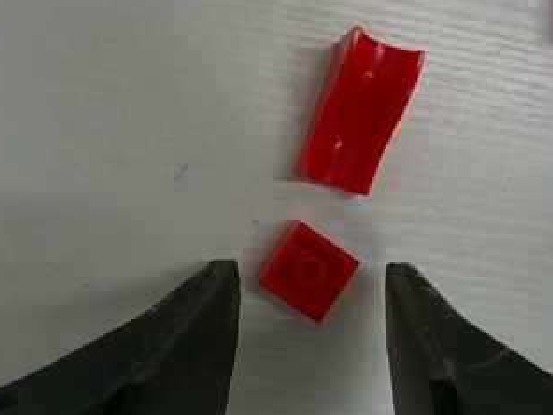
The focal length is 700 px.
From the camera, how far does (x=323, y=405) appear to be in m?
0.16

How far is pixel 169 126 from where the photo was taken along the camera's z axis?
0.15 metres

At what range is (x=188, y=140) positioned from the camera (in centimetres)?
15.2

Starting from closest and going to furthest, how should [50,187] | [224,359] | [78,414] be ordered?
1. [78,414]
2. [224,359]
3. [50,187]

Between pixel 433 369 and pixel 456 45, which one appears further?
pixel 456 45

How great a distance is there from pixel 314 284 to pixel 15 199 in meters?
0.07

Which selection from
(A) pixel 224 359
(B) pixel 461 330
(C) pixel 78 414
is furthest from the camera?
(A) pixel 224 359

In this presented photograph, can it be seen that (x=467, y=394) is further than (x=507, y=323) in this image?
No

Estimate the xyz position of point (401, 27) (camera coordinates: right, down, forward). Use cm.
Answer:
(2.9, -4.1, 15.6)

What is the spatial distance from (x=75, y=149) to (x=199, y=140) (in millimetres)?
26

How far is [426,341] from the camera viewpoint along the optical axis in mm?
97

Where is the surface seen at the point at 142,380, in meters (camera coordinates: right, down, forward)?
(-0.016, 0.021, 0.086)

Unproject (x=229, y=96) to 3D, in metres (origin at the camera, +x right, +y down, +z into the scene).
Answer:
(-0.010, -0.024, 0.153)

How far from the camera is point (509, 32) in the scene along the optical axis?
0.520 ft

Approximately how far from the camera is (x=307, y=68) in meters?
0.15

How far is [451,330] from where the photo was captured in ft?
0.33

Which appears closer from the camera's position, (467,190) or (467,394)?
(467,394)

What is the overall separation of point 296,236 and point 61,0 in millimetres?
69

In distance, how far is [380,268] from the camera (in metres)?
0.16

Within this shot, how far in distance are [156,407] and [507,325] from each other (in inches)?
4.12

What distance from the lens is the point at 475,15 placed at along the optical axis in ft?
0.52

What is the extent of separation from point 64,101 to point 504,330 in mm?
112

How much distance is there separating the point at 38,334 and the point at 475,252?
0.10 metres
